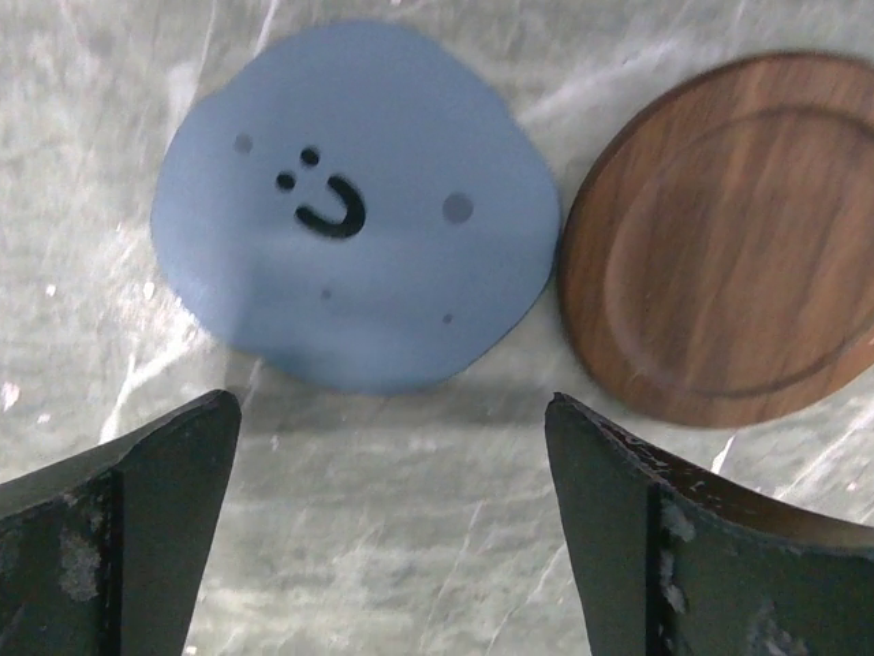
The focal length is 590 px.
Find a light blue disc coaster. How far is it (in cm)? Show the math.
Pixel: (359, 212)
Edges: (209, 330), (503, 102)
Size in the image = √((503 - 209)² + (330 - 102)²) = 372 px
True size ≈ 8.6 cm
Distance = focal length · true size / size in the image = 590 · 8.6 / 372 = 13.6 cm
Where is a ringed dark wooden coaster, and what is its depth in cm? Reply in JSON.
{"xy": [761, 222], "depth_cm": 13.1}
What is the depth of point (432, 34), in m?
0.12
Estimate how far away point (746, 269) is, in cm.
13.6
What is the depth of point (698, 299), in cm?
13.8
